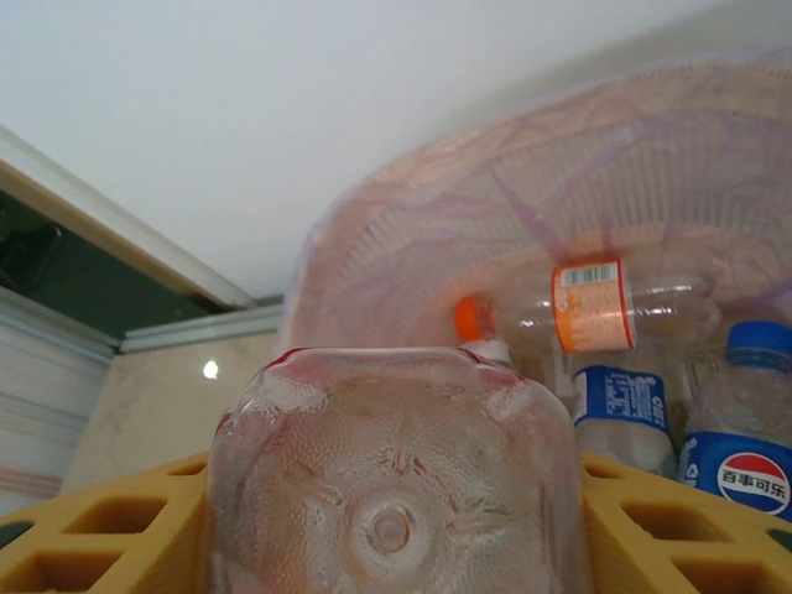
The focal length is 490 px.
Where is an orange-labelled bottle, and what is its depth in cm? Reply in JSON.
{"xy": [592, 306], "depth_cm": 29.2}
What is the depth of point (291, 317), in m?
0.251
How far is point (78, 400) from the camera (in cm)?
87.7
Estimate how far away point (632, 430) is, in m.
0.279
